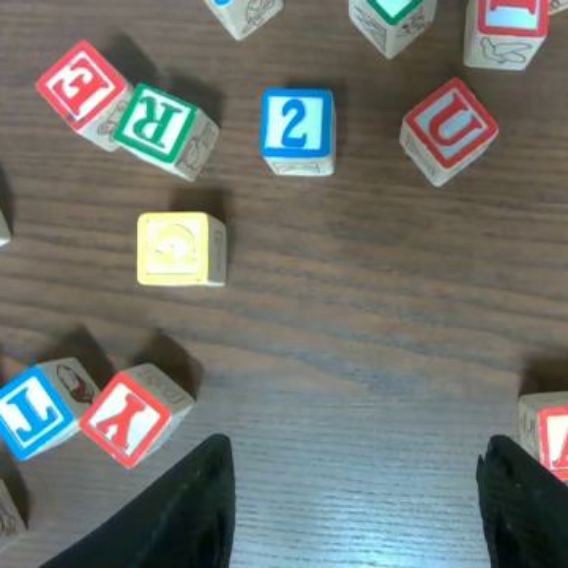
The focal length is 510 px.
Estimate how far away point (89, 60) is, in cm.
22.0
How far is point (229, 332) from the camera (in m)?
0.244
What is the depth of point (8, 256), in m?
0.248
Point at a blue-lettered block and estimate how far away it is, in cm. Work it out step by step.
Pixel: (297, 109)
Edges: (261, 132), (335, 132)
Apparent size = 335 − 261 = 74 px
Physical size ≈ 3.1 cm
Distance = focal length × physical size ÷ apparent size = 510 × 3.1 ÷ 74 = 21.4 cm
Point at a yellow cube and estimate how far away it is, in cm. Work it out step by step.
Pixel: (182, 237)
Edges: (138, 249), (226, 249)
Apparent size = 226 − 138 = 88 px
Physical size ≈ 3.7 cm
Distance = focal length × physical size ÷ apparent size = 510 × 3.7 ÷ 88 = 21.4 cm
